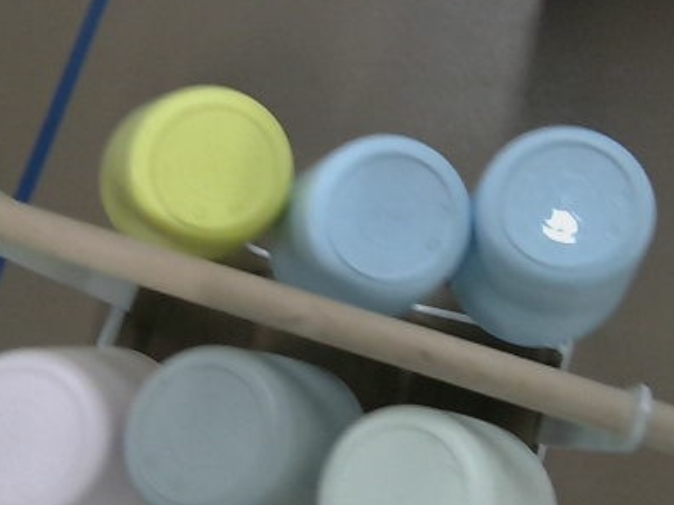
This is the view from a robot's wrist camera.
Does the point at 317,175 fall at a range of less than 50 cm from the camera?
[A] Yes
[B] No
A
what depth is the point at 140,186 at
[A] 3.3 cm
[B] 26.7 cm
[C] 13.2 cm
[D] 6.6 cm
B
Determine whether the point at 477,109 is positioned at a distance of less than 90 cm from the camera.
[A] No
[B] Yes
B
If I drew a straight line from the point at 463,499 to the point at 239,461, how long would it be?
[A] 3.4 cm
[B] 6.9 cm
B
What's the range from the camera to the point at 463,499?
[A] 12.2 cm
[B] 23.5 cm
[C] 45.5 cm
B
